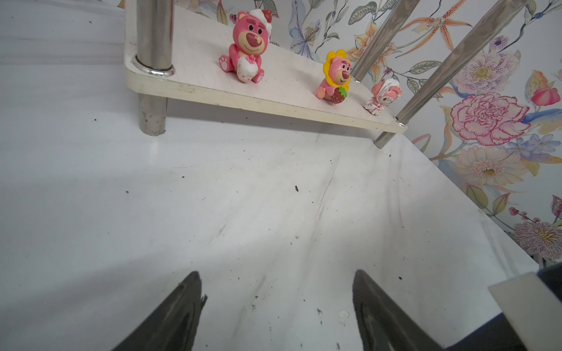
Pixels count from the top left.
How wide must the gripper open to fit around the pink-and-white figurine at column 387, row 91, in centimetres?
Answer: 4.3 centimetres
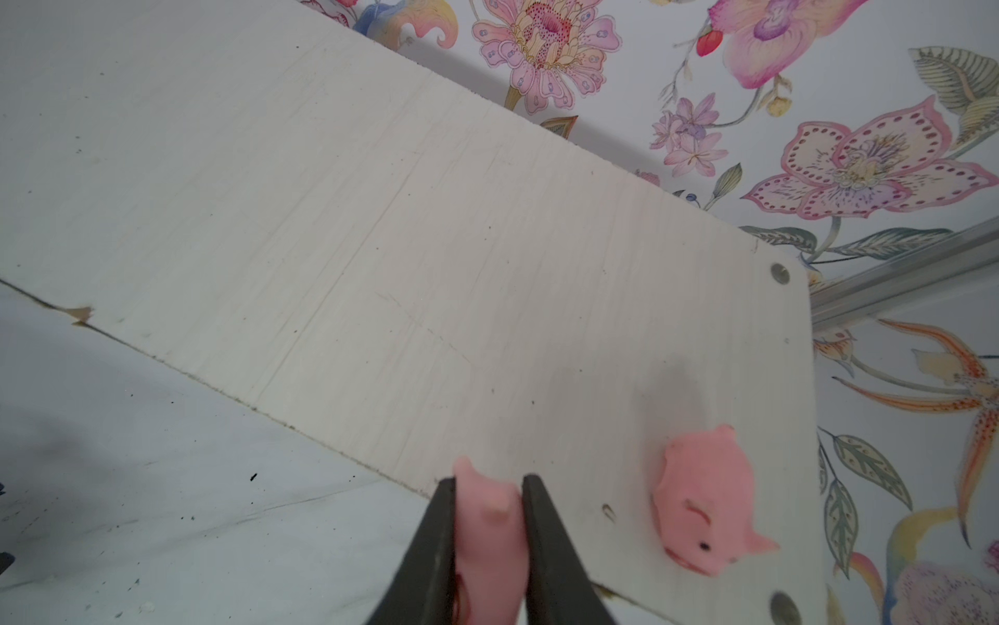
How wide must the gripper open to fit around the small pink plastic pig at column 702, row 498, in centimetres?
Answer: 3.6 centimetres
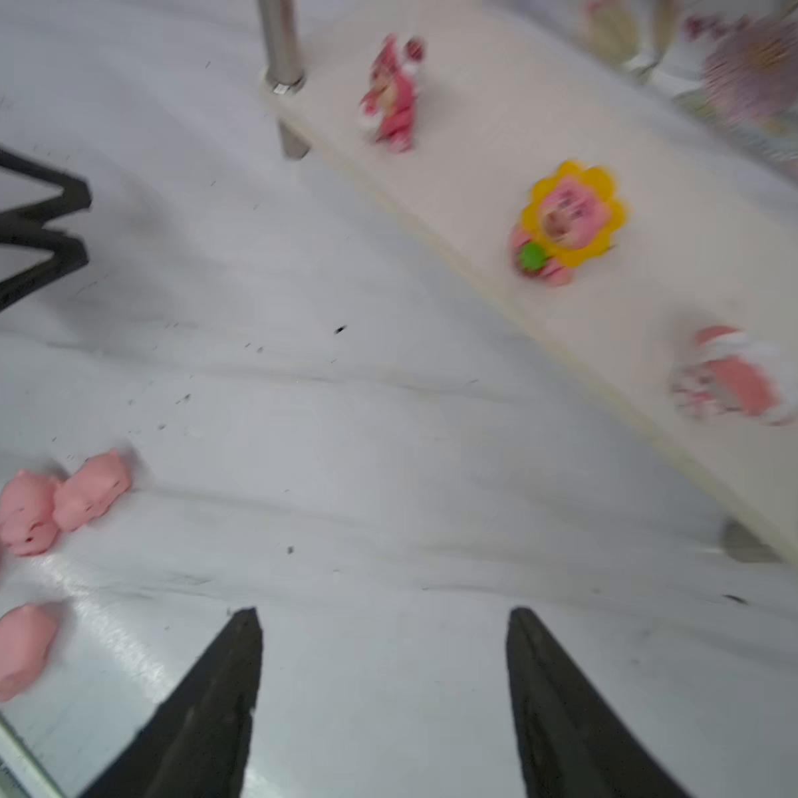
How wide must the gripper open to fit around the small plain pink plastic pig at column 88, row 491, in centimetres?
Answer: 2.9 centimetres
